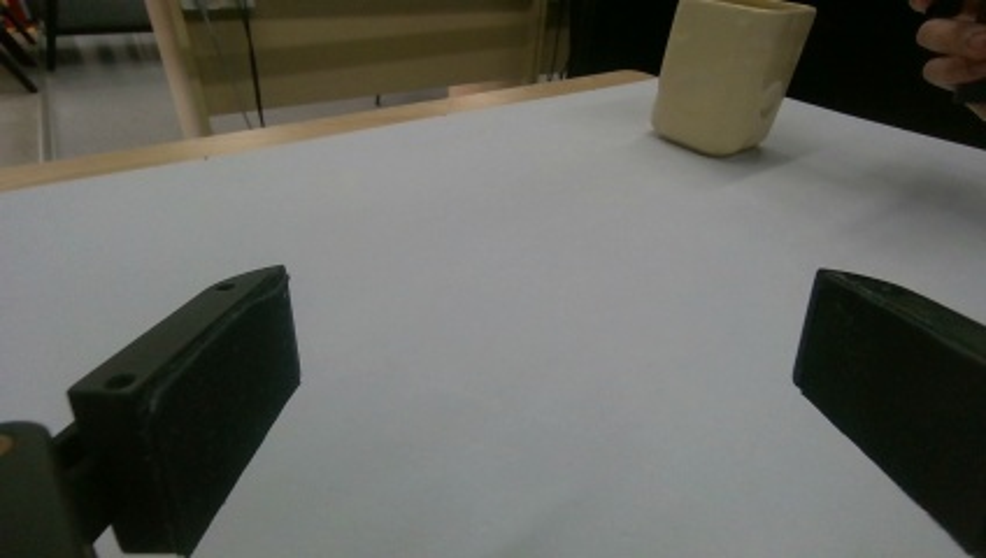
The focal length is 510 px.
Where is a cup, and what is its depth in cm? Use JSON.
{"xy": [738, 38], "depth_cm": 36.4}
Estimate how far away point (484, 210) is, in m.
0.319
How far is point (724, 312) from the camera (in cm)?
25.2
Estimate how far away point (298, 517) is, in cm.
15.5
